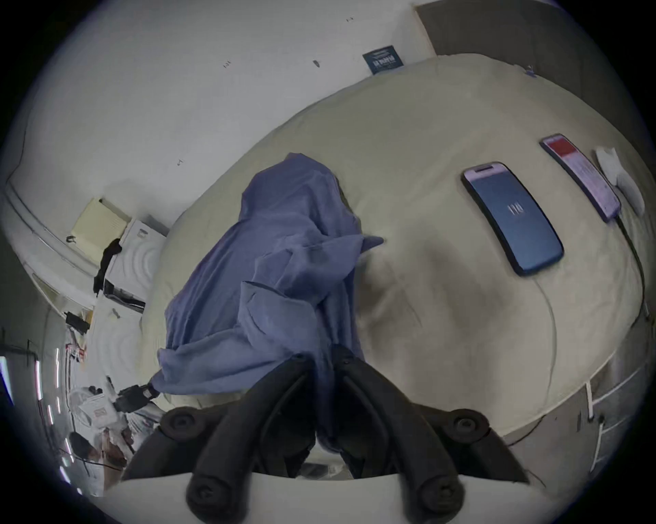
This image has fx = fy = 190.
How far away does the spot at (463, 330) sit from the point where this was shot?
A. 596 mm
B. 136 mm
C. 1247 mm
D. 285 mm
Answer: B
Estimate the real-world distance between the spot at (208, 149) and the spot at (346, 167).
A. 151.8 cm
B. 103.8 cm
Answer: B
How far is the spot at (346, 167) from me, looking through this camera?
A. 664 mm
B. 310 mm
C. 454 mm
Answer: B
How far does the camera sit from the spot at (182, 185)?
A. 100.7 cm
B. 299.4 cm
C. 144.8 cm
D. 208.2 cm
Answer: A
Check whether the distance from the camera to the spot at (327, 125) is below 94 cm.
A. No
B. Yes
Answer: B
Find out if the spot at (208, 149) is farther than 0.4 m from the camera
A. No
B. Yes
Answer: B
